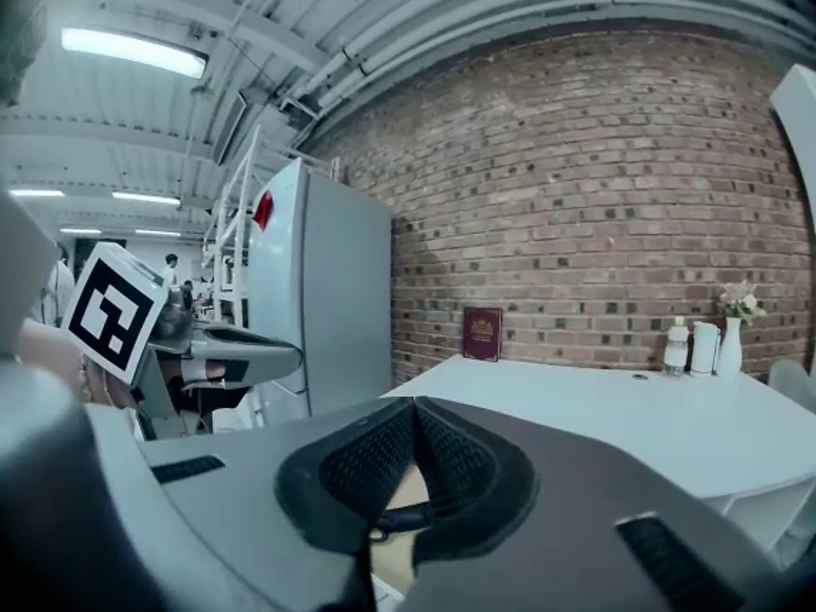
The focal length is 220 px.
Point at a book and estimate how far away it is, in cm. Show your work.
Pixel: (481, 320)
Endpoints: (462, 333), (499, 335)
Size in pixels = sqrt((499 - 462)^2 + (335 - 333)^2) = 37 px
True size ≈ 15.5 cm
Distance from the camera = focal length * true size / size in pixels = 220 * 15.5 / 37 = 92.2 cm
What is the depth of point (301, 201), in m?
0.68
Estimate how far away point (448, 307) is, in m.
1.01
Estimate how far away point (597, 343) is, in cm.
66.5
